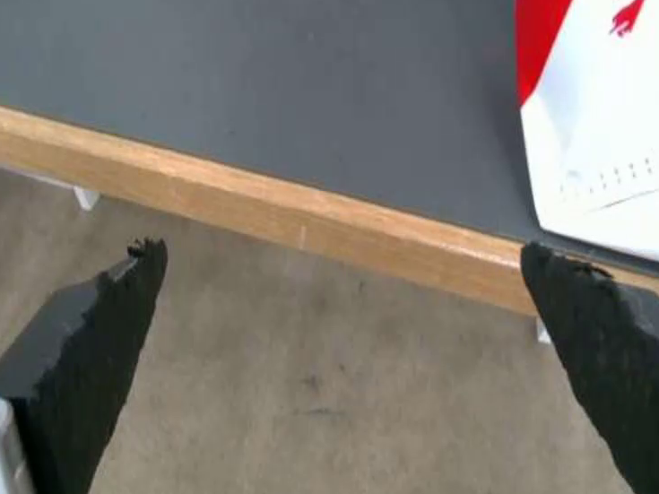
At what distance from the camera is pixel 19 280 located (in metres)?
1.03

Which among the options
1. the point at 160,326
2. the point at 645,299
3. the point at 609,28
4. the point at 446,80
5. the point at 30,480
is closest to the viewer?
the point at 30,480

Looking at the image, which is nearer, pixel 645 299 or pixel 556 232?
pixel 645 299

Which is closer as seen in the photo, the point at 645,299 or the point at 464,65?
the point at 645,299

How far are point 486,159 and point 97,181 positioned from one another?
0.20 metres

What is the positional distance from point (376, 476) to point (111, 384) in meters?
0.86

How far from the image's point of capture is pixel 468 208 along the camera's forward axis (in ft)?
0.70

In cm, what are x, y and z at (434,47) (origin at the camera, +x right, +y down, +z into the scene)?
(6.8, -9.6, 28.8)

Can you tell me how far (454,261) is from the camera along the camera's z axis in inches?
8.11

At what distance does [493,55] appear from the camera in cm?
28.5

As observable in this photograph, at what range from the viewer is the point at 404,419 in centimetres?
95.5

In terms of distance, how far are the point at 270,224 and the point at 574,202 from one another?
137mm

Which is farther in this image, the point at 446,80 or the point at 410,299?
the point at 410,299

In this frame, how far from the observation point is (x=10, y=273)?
1.04 m

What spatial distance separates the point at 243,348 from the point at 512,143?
855 mm

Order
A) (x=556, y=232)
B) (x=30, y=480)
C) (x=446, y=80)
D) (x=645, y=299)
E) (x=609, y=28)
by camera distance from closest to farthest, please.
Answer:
(x=30, y=480) → (x=645, y=299) → (x=609, y=28) → (x=556, y=232) → (x=446, y=80)

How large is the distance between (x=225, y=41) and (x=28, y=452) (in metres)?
0.24

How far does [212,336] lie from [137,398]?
0.19 m

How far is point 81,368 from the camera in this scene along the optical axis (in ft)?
0.27

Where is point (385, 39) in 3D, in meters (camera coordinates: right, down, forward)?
(0.037, -0.102, 0.291)

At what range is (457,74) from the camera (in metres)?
0.27

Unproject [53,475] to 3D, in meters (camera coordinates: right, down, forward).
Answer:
(-0.048, 0.030, 0.073)

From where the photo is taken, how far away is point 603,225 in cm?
19.0
